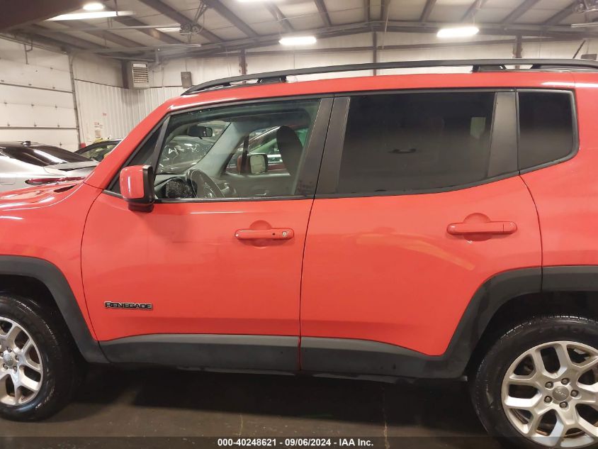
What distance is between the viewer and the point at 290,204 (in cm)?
180

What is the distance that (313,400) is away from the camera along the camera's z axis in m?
2.30

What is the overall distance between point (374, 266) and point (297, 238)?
36 cm

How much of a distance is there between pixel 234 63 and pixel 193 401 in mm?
13451

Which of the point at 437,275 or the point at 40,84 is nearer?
the point at 437,275

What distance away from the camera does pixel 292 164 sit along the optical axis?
2004 mm

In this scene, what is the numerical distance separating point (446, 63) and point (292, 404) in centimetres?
198

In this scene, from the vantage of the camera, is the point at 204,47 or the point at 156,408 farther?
the point at 204,47

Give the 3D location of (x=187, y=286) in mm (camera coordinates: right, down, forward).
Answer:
(-521, 291, 1843)

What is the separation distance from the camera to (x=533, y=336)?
1684 mm

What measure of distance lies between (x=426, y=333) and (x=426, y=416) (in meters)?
0.73

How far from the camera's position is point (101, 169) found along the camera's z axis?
200cm

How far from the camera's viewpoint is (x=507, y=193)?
165 centimetres

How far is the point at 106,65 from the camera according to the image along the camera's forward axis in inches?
528

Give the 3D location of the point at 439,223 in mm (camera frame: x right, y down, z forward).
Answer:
(588, -6, 1653)

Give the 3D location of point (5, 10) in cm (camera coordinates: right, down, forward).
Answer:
(-494, -359, 665)

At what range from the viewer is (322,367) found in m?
1.85

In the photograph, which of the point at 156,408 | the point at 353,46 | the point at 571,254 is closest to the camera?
the point at 571,254

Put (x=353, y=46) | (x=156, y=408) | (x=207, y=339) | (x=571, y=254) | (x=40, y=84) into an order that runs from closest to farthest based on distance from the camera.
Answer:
(x=571, y=254) → (x=207, y=339) → (x=156, y=408) → (x=40, y=84) → (x=353, y=46)

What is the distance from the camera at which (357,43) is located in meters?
13.2

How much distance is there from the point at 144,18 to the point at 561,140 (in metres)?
11.2

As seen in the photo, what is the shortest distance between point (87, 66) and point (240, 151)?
503 inches

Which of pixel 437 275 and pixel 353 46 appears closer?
pixel 437 275
